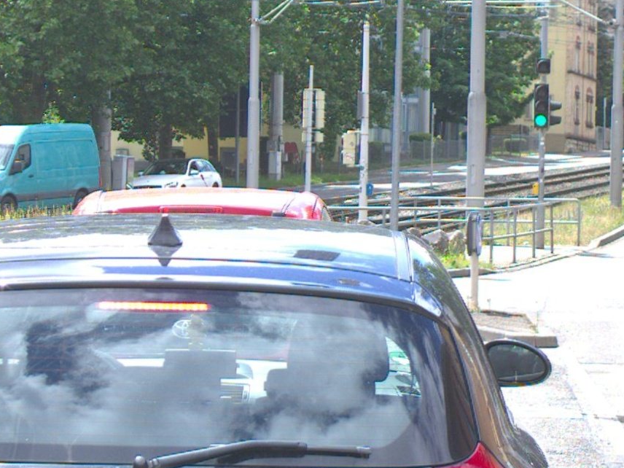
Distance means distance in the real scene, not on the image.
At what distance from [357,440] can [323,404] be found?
0.13 metres

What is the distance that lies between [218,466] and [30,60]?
66.0 meters

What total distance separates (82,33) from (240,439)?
2630 inches

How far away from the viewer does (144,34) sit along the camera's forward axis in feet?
237

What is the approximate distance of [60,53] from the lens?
73934 millimetres

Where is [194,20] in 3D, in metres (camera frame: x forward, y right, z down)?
(75.84, -3.57, -6.47)

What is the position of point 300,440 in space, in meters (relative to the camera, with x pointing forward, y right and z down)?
(5.05, -0.02, 0.41)

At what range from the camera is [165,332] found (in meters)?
4.63

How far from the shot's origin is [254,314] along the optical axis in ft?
15.2

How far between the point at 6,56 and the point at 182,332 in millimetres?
66189

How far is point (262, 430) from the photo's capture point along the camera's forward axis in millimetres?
5058

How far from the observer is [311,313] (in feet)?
15.1

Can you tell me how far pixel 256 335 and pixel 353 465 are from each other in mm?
323

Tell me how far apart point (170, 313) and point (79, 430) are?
37cm

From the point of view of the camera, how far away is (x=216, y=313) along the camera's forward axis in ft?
15.1

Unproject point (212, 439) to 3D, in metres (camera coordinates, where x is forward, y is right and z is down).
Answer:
(4.87, -0.19, 0.40)

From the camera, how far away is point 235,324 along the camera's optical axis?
464 cm

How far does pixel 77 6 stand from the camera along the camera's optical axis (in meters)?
70.4
